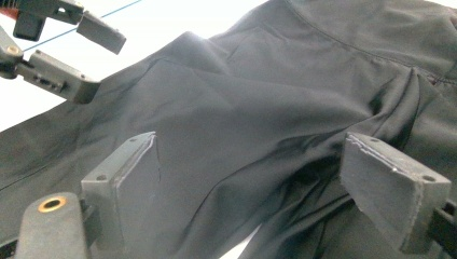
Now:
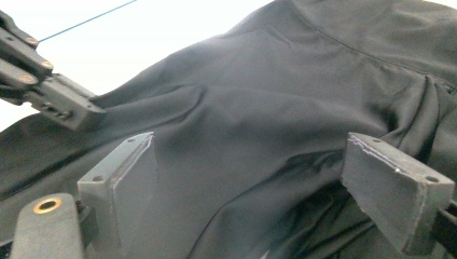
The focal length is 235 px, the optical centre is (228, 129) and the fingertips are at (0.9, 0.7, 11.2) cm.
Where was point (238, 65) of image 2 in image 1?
[236, 58]
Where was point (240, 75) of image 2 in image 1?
[238, 67]
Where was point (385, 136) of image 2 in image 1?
[367, 120]
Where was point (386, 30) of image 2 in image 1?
[377, 27]
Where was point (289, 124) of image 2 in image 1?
[281, 111]
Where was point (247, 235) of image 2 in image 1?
[240, 210]
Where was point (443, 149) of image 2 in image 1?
[422, 132]
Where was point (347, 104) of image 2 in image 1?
[336, 93]
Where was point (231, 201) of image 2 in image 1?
[224, 179]
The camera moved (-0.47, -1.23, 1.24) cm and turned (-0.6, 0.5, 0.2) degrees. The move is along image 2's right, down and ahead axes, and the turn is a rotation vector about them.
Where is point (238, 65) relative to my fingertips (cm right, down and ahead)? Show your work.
Match in image 1: (236, 58)
Lens distortion: small, but the shift is too small to rely on once the turn is undone
Depth by eye ≈ 22.3 cm
Right of the camera = (x − centre x) × depth / focal length = (238 − 228) × 22.3 / 235 = 0.9 cm
Down from the camera = (y − centre y) × depth / focal length = (65 − 129) × 22.3 / 235 = -6.1 cm
Offset = (right, down, depth) − fingertips = (0.9, -6.1, 22.3) − (0.9, 0.7, 11.2) = (0.0, -6.8, 11.1) cm
Between the fingers? no
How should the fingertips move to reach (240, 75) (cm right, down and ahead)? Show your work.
Match in image 1: (238, 67)
Lens distortion: small, but the shift is too small to rely on once the turn is undone
Depth by eye ≈ 21.3 cm
Right of the camera = (x − centre x) × depth / focal length = (240 − 228) × 21.3 / 235 = 1.1 cm
Down from the camera = (y − centre y) × depth / focal length = (75 − 129) × 21.3 / 235 = -4.9 cm
Offset = (right, down, depth) − fingertips = (1.1, -4.9, 21.3) − (0.9, 0.7, 11.2) = (0.2, -5.6, 10.1) cm
Between the fingers? no
